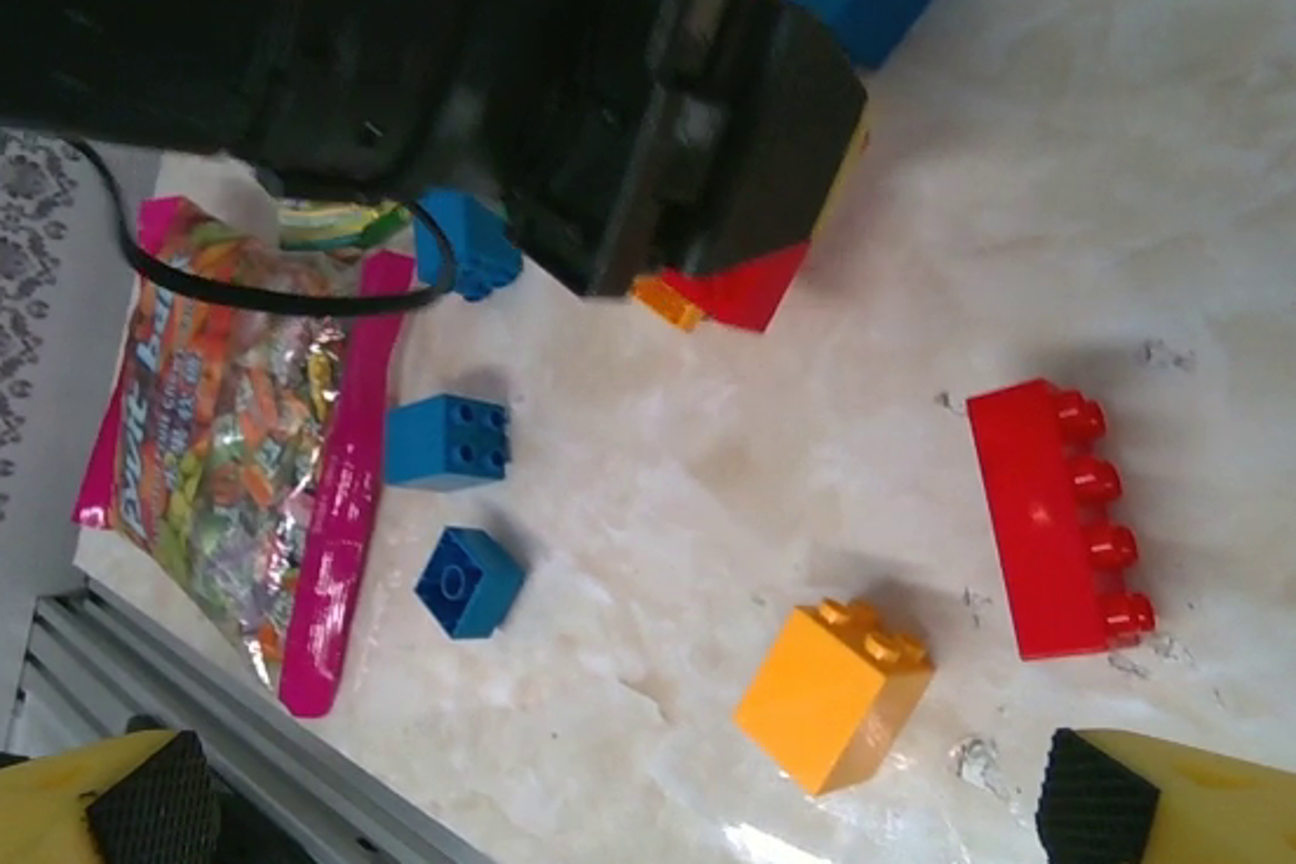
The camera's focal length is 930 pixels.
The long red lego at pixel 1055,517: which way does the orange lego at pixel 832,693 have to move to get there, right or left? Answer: right
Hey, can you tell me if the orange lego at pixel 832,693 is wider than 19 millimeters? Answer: Yes
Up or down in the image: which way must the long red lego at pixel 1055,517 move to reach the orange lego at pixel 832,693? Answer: down
